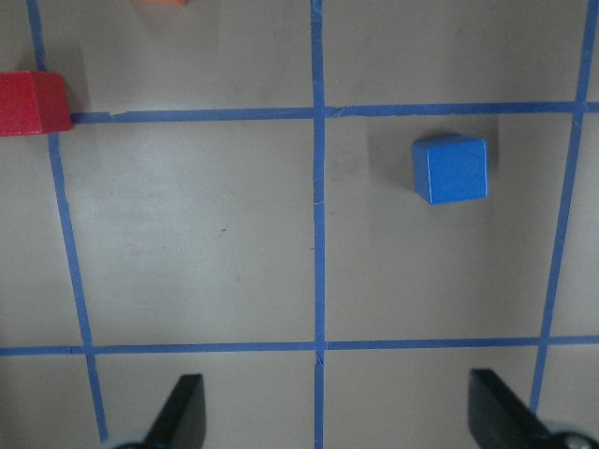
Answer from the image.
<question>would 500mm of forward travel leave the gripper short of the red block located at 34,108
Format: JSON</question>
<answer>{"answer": false}</answer>
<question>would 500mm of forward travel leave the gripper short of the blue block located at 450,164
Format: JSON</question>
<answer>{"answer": false}</answer>
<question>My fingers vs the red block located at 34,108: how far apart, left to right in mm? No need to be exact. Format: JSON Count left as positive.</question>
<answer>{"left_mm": 227}</answer>
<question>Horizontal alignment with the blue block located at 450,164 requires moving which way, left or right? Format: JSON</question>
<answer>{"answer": "right"}</answer>
